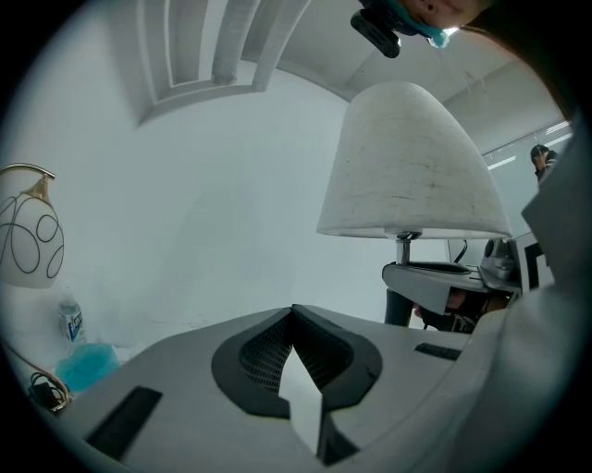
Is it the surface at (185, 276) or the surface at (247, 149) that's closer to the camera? the surface at (185, 276)
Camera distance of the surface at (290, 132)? 52.8 centimetres
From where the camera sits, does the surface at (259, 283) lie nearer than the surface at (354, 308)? yes
